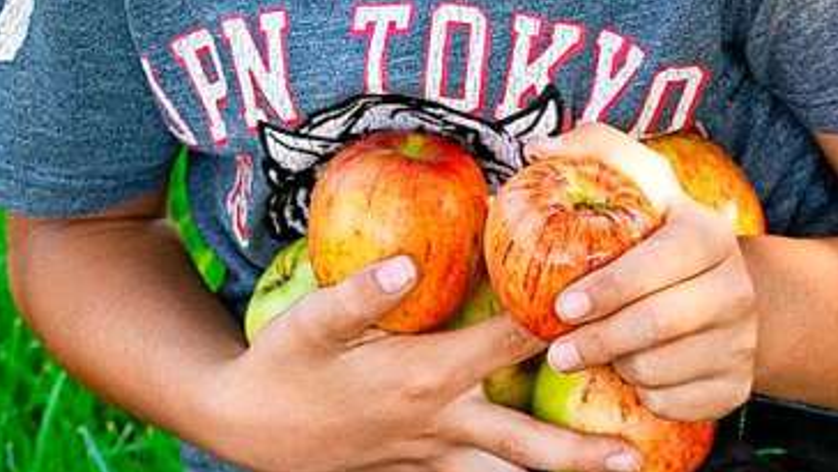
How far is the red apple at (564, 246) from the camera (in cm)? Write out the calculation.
Opposite edges: (653, 167), (513, 323)
True size ≈ 13.2 cm
Apparent size = √((653 − 513)² + (323 − 167)²) = 210 px
Focal length ≈ 3140 px
Depth = focal length × true size / apparent size = 3140 × 13.2 / 210 = 197.4 cm
